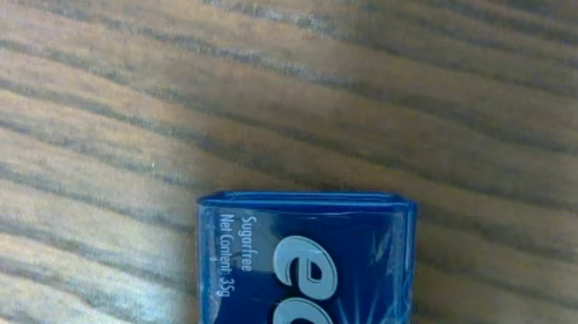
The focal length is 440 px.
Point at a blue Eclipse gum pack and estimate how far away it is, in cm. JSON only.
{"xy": [308, 251], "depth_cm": 7.3}
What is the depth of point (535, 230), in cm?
9.3
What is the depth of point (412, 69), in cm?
9.2
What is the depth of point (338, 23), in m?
0.092
